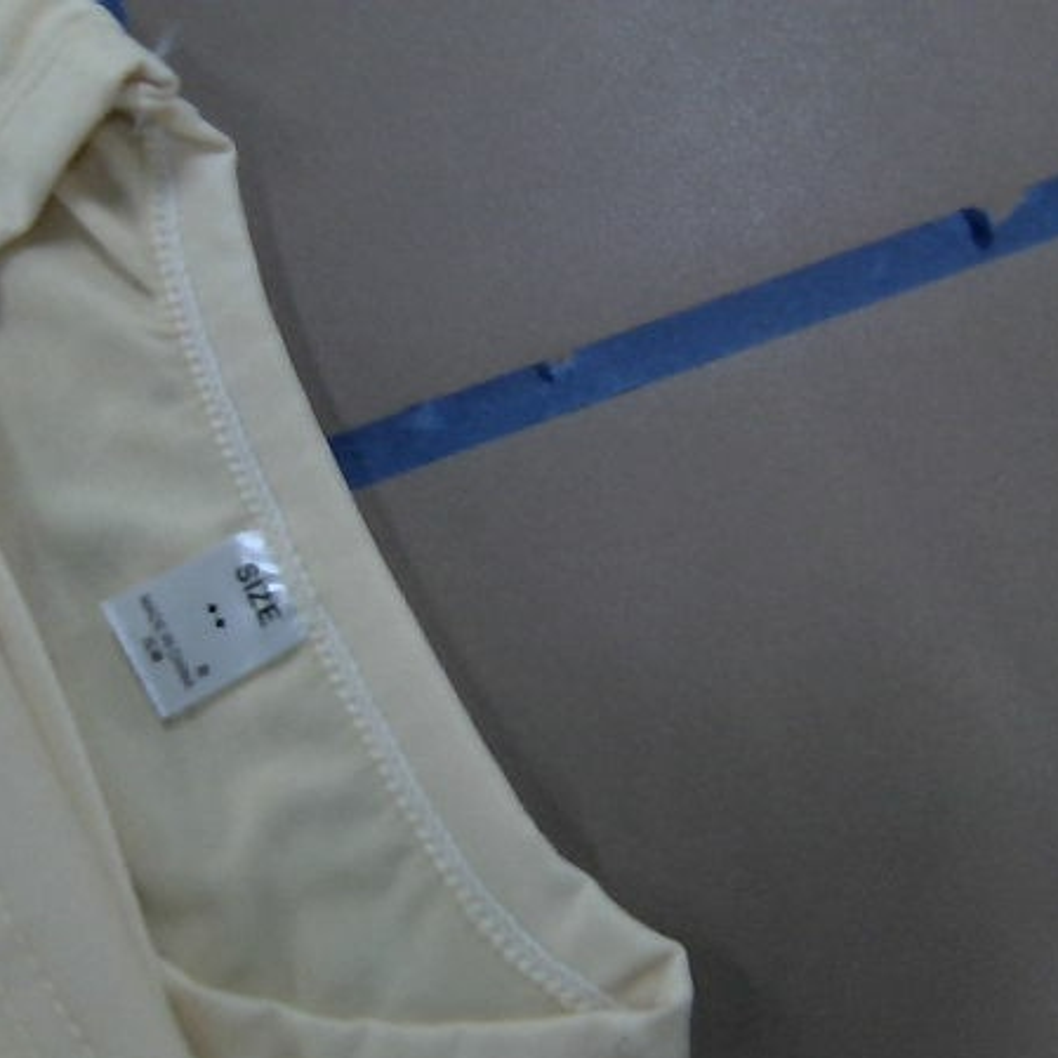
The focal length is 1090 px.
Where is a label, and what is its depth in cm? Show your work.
Pixel: (213, 618)
Edge pixels: (131, 663), (284, 585)
Apparent size = sqrt((284 - 131)**2 + (663 - 585)**2) = 172 px
Actual size ~ 2.7 cm
Distance from the camera = focal length * actual size / apparent size = 1090 * 2.7 / 172 = 17.1 cm
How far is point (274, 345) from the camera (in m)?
0.180
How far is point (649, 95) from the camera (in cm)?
18.8
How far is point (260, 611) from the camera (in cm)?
17.1
